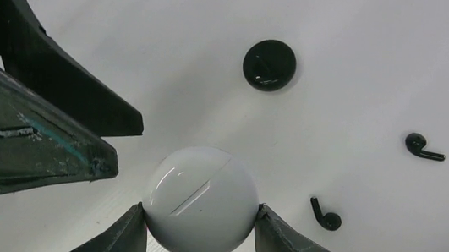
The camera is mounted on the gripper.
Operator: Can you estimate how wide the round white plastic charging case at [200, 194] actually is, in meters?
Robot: 0.045
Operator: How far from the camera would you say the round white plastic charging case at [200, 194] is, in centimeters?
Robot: 13.0
